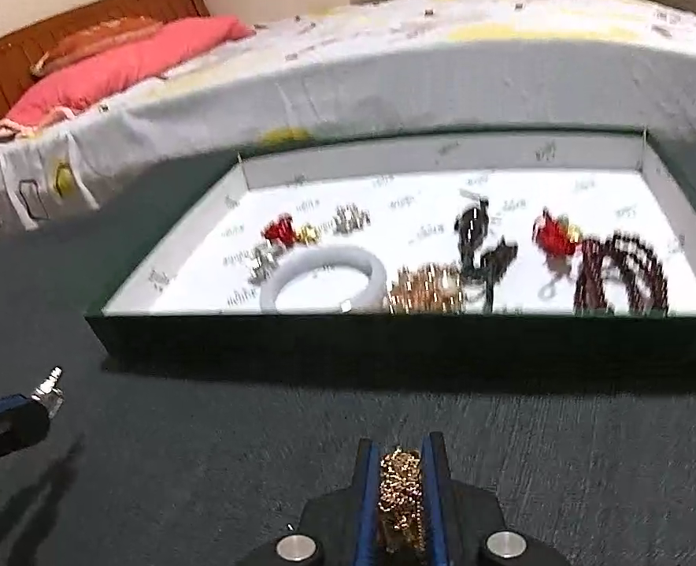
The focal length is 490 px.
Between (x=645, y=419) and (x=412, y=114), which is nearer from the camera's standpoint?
(x=645, y=419)

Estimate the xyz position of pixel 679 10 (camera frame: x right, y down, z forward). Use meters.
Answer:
(1.148, -1.043, 1.237)

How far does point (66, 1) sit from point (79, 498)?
204.4 cm

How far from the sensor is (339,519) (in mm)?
86

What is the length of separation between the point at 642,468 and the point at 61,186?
103.6 cm

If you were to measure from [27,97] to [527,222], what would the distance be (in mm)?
1552

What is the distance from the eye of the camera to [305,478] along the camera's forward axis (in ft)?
0.561

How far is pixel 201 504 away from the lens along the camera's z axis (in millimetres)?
170

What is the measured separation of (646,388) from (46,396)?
26.0 centimetres

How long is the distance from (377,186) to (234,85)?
0.390 m

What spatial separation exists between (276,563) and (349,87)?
1.858ft

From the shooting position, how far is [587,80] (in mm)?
435

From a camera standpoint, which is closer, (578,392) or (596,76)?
(578,392)

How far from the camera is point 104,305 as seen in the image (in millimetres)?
257

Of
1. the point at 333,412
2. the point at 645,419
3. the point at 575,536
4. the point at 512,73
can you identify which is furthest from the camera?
the point at 512,73

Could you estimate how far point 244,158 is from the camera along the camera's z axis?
39.7cm

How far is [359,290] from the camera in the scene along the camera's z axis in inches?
10.08

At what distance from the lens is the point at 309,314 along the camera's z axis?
0.625 feet

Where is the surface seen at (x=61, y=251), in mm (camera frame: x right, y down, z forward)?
(-301, -40, 441)

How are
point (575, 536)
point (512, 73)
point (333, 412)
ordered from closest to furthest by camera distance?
point (575, 536), point (333, 412), point (512, 73)

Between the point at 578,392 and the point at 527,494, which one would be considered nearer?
the point at 527,494

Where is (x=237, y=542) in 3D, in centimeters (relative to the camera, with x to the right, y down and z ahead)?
(-4.2, 9.2, 15.3)

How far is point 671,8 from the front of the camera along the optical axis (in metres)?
1.249
